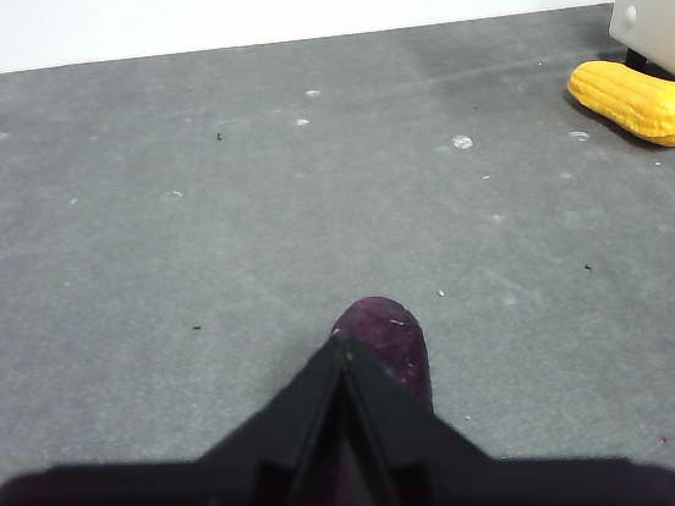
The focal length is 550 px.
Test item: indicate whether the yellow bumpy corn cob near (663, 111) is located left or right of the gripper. right
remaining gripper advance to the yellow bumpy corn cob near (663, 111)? 30 centimeters
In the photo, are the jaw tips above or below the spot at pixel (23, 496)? above
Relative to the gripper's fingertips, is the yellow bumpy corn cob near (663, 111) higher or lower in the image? higher
